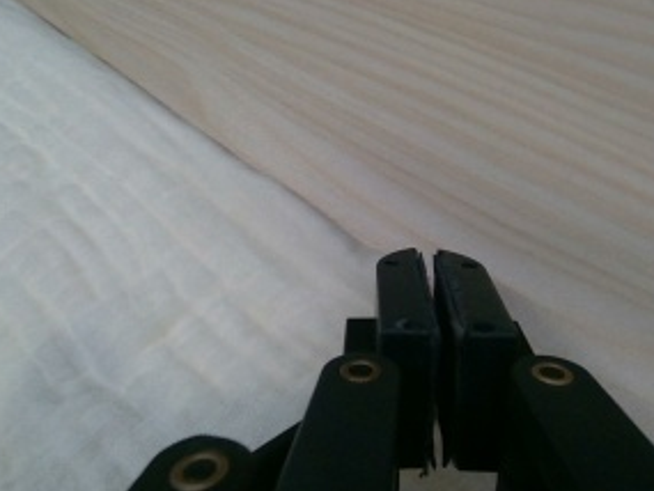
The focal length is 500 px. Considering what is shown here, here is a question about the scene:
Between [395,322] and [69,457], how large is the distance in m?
0.08

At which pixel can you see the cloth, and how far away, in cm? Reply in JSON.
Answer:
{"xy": [63, 265], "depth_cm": 13.5}

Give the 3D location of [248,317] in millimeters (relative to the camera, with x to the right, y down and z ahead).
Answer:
(-18, 17, 122)

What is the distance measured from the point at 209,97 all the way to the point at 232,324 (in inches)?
2.91

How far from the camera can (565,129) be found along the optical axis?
13.5 cm

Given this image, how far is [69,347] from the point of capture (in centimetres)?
12.4

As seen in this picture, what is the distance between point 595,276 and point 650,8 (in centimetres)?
10.2

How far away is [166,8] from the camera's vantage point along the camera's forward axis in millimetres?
177

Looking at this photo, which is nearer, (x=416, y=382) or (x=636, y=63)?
(x=416, y=382)

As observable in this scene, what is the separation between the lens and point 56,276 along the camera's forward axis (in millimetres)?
134

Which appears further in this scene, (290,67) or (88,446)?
(290,67)

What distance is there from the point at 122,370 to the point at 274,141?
2.83 inches

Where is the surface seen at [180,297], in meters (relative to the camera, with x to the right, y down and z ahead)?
(-0.036, 0.013, 0.126)

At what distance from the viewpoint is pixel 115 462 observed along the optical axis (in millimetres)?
110

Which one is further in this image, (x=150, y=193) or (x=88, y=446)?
(x=150, y=193)

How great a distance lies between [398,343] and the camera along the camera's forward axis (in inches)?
2.89

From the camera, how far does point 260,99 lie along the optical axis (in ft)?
0.50

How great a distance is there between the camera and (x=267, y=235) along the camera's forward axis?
0.13 metres
